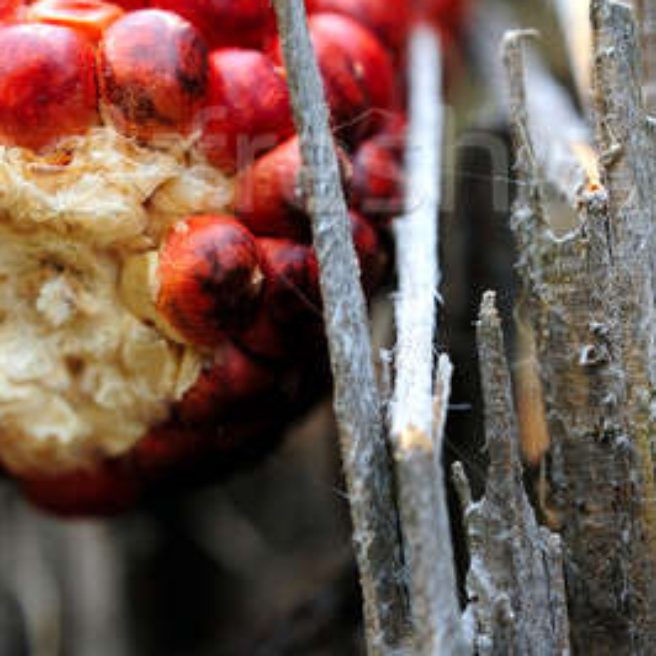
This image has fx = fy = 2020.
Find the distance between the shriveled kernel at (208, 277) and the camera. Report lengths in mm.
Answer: 120 mm
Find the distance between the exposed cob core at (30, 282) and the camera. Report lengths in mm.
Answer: 129 mm
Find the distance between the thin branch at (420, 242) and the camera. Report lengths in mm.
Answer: 125 mm
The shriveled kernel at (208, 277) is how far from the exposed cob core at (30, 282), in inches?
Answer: 0.5 in
